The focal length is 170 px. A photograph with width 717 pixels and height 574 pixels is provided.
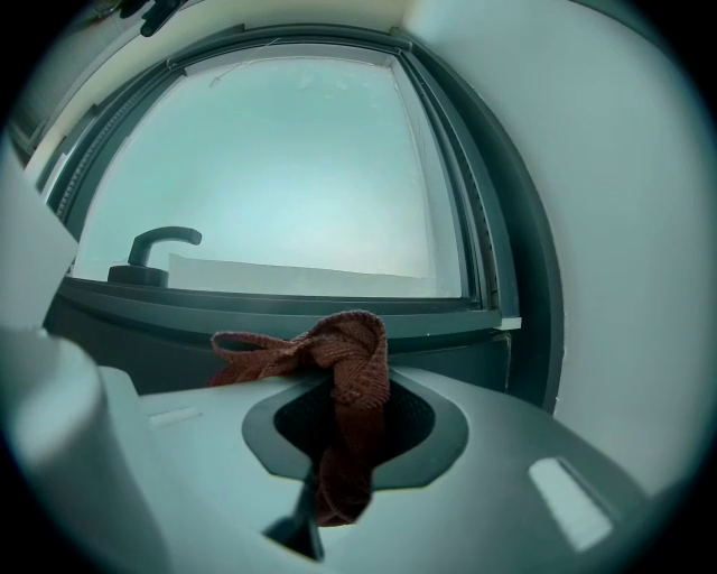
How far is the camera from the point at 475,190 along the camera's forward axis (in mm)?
151

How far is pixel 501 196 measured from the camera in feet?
0.472

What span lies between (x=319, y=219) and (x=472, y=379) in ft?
0.782

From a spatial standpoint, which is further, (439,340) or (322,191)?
(322,191)

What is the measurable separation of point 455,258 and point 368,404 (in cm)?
17.4

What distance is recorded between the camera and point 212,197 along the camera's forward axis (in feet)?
0.571

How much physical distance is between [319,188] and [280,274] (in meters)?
0.123

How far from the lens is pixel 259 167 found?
194 mm

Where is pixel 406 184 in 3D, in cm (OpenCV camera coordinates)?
(7.5, -14.7, 23.3)

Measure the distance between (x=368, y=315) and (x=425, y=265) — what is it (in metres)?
0.162

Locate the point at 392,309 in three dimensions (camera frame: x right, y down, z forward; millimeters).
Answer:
(28, 22, 128)

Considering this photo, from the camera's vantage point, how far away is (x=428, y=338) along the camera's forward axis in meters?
0.112

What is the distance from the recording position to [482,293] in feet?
0.466

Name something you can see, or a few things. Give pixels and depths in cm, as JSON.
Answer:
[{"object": "cloth", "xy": [350, 377], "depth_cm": 7.6}]

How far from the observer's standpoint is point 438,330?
0.364 ft

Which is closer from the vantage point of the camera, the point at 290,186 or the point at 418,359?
the point at 418,359

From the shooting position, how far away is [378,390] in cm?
7.3

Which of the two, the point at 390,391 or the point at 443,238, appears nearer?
the point at 390,391
